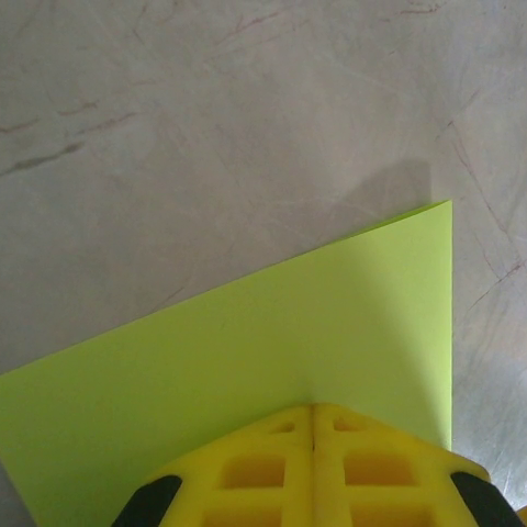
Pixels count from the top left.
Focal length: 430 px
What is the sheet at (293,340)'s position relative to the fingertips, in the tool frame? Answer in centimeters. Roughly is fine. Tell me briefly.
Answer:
I'd say 0 cm to the left, 2 cm up and 0 cm forward.
